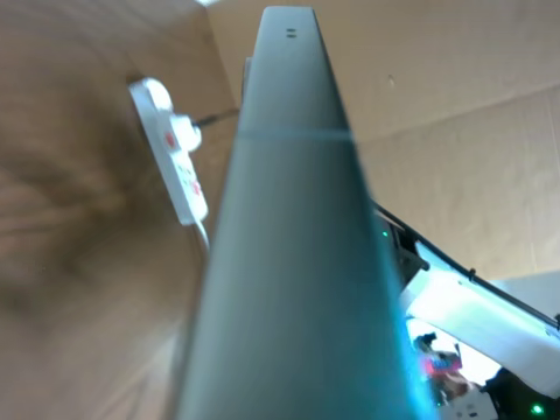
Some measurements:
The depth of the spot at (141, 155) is 505 mm.
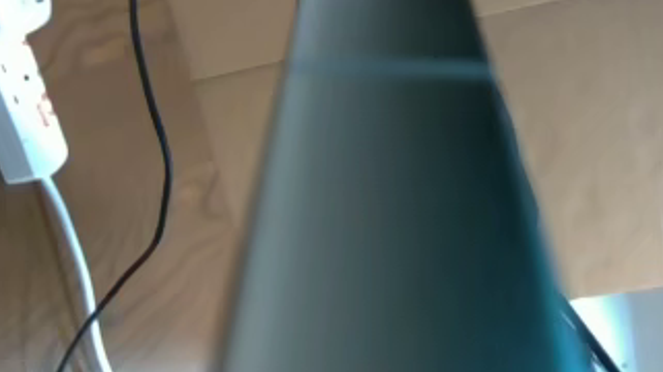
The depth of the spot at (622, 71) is 834 mm.
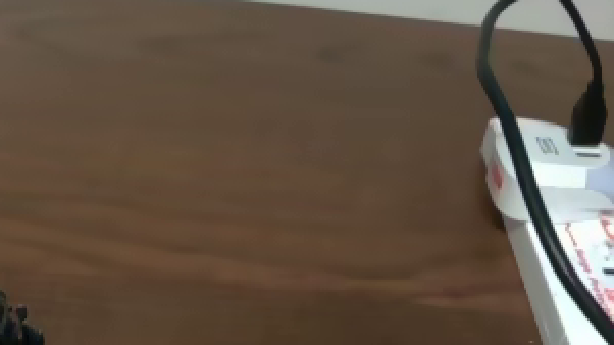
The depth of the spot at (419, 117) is 456 mm.
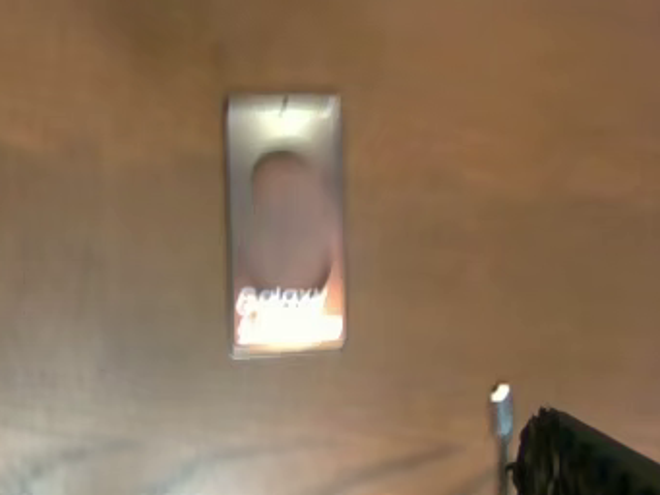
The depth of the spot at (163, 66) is 387 mm.
